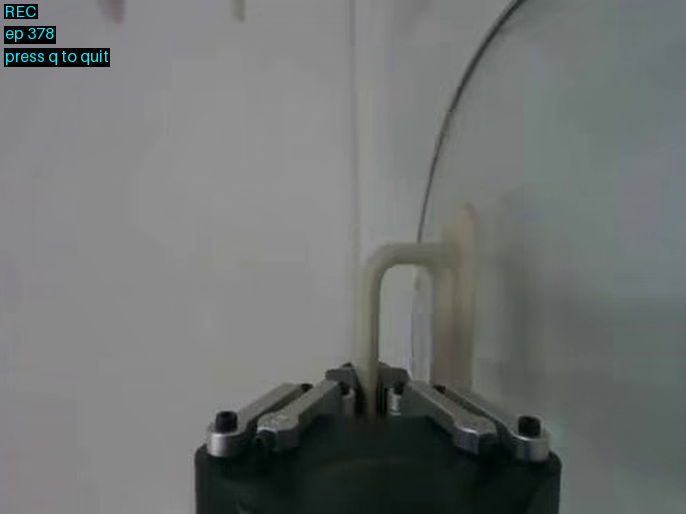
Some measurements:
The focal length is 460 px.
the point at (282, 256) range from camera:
541 millimetres
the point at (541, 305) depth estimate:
214 millimetres
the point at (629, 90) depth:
158 millimetres
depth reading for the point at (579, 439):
197 millimetres
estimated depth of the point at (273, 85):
529 millimetres
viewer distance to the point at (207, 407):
548 millimetres
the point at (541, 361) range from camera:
217 millimetres
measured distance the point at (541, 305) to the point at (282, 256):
366 millimetres
